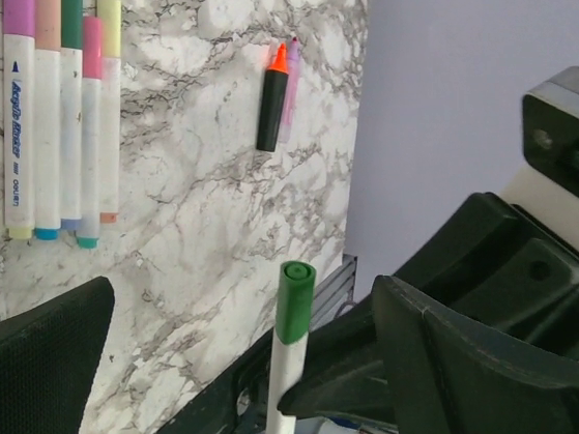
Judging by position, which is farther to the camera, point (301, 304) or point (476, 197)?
point (476, 197)

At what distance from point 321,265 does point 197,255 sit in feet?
1.096

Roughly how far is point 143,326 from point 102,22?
7.90 inches

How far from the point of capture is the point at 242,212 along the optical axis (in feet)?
1.391

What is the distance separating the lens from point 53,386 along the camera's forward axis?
0.101 meters

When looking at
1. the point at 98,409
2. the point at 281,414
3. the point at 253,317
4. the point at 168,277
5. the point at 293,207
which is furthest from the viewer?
the point at 293,207

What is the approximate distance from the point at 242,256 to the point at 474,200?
10.69 inches

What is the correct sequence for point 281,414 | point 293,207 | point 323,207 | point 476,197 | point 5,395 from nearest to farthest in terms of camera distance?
1. point 5,395
2. point 281,414
3. point 476,197
4. point 293,207
5. point 323,207

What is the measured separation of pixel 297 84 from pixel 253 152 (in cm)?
8.9

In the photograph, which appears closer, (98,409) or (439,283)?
(439,283)

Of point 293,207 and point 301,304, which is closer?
point 301,304

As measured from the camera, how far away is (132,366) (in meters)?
0.311

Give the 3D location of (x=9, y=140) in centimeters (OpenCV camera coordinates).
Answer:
(-12.8, -3.5, 19.8)

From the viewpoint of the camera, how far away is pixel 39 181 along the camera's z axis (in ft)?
0.690

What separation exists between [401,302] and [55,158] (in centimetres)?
18.0

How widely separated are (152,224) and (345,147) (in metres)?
0.426

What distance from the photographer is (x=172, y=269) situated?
337 mm

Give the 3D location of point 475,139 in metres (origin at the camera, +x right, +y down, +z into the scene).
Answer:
(0.275, -0.115, 0.685)

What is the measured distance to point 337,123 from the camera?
0.627 m

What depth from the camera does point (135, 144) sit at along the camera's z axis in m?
0.280

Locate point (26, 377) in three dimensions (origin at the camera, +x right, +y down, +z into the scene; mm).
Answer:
(-55, 34, 89)

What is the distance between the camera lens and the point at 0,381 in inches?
3.14

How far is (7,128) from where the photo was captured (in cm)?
19.7
